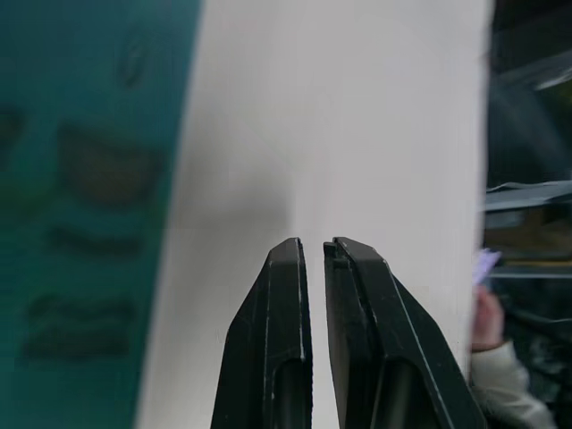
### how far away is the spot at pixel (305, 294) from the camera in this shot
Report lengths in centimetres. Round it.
Around 7 cm.

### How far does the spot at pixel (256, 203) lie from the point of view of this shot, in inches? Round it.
Around 4 in.

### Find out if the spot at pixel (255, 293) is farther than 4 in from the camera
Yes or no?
No.

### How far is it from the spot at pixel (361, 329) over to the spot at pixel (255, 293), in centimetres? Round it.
Around 2 cm.

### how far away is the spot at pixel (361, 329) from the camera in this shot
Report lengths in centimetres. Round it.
Around 6 cm.

